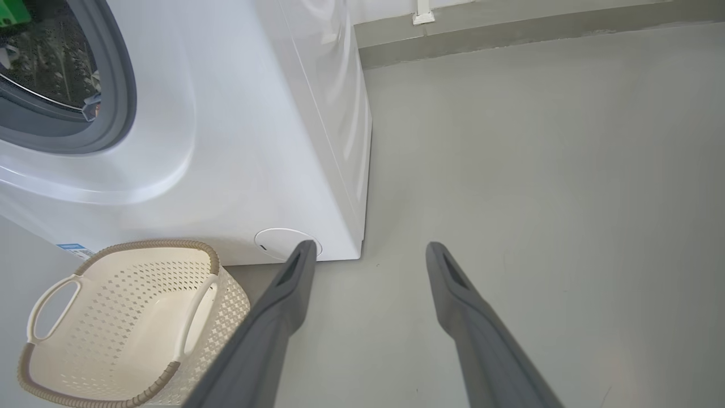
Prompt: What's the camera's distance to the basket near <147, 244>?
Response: 43 cm from the camera.

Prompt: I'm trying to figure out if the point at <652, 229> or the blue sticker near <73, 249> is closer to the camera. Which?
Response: The point at <652, 229>, by the look of it.

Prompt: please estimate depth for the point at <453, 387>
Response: It's 34 cm away.

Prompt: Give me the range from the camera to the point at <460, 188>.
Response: 53 cm from the camera.

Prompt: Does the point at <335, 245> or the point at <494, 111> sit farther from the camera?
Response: That would be the point at <494, 111>.

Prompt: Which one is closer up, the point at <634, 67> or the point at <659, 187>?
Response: the point at <659, 187>

